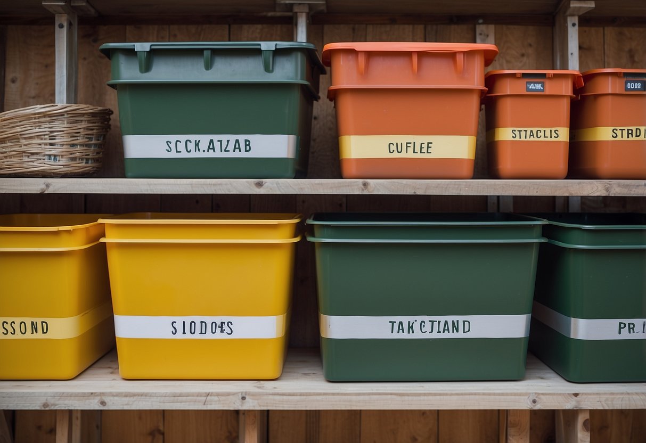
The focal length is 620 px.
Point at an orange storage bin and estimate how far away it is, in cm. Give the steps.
Location: (408, 106)
Endpoints: (336, 111), (479, 104)
Span in pixels = √((479 − 336)² + (111 − 104)²) = 143 px
Actual span ≈ 30.5 cm
Depth = focal length × actual span / span in pixels = 620 × 30.5 / 143 = 132.2 cm
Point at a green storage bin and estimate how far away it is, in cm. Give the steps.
Location: (425, 295)
Endpoints: (318, 297), (531, 293)
Span in pixels = √((531 − 318)² + (297 − 293)²) = 213 px
Actual span ≈ 45.3 cm
Depth = focal length × actual span / span in pixels = 620 × 45.3 / 213 = 131.9 cm
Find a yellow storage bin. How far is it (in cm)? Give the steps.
Location: (200, 226)
Endpoints: (105, 226), (295, 226)
Span in pixels = 295 − 105 = 190 px
Actual span ≈ 39.8 cm
Depth = focal length × actual span / span in pixels = 620 × 39.8 / 190 = 129.9 cm
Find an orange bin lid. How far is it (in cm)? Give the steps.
Location: (412, 48)
Endpoints: (323, 48), (497, 49)
Span in pixels = √((497 − 323)² + (49 − 48)²) = 174 px
Actual span ≈ 36.7 cm
Depth = focal length × actual span / span in pixels = 620 × 36.7 / 174 = 130.8 cm
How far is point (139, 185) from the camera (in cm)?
132.1
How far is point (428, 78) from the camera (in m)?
1.324
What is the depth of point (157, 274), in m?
1.309
